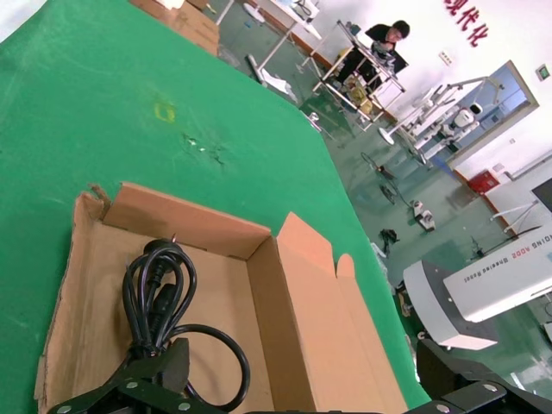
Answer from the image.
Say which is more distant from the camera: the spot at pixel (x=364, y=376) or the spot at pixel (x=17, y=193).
The spot at pixel (x=364, y=376).
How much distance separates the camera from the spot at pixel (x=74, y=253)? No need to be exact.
246 millimetres.
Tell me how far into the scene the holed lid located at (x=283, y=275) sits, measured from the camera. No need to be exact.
I can't see the holed lid here.
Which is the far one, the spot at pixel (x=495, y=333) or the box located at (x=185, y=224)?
The spot at pixel (x=495, y=333).
